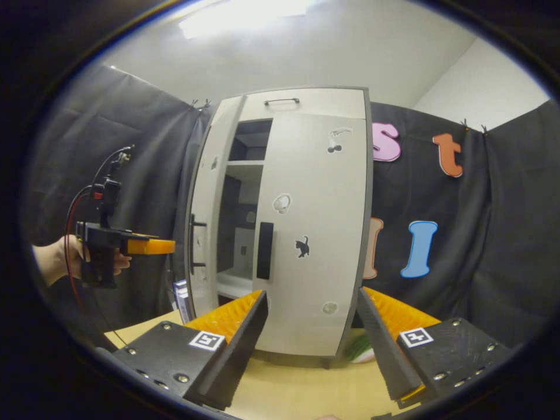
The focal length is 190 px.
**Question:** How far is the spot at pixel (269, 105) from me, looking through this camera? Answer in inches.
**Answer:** 20.8 inches

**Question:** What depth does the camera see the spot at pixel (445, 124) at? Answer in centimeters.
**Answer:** 64.8 centimeters

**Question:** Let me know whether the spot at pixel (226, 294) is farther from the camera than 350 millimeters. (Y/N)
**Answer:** Y

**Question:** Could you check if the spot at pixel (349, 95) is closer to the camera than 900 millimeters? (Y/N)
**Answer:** Y

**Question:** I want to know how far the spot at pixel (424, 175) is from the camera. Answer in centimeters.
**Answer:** 67.9 centimeters

